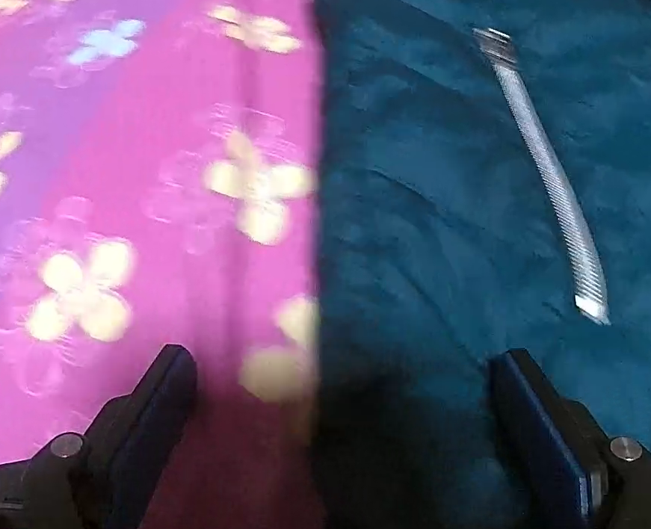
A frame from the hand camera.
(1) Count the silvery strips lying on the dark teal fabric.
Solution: One
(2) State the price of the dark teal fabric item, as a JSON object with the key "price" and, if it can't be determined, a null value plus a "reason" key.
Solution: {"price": null, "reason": "The price can't be told from the photo."}
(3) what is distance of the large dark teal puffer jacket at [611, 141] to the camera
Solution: 15.5 cm
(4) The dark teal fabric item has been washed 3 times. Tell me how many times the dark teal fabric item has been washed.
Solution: 3 times
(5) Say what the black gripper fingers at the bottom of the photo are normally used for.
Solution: Gripping and holding objects
